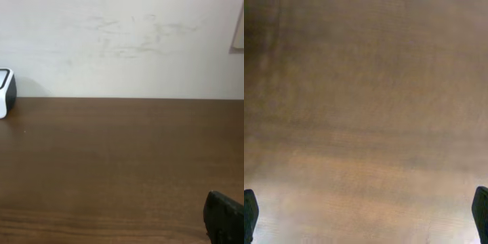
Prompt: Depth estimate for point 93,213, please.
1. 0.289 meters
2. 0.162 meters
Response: 1. 0.289 meters

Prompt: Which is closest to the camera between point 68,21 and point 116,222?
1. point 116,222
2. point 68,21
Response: 1. point 116,222

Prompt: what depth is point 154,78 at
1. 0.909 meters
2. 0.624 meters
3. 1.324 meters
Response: 2. 0.624 meters

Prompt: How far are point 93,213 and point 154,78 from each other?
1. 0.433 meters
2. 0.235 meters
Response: 1. 0.433 meters

